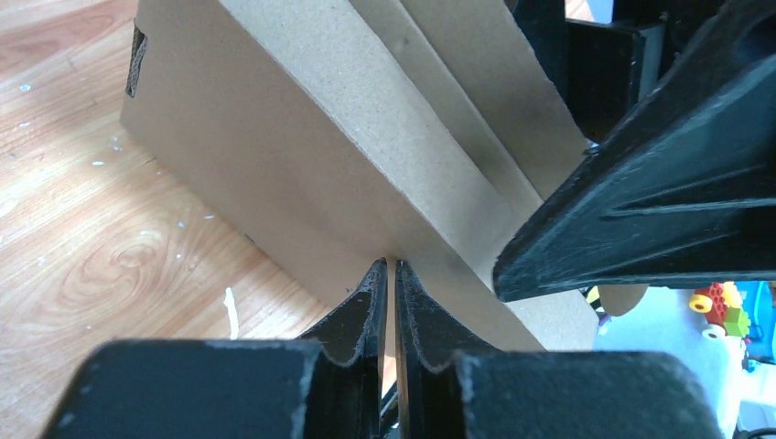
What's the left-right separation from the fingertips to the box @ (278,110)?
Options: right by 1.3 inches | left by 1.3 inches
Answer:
left by 1.3 inches
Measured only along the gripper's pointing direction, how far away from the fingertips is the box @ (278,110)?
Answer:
0.8 inches
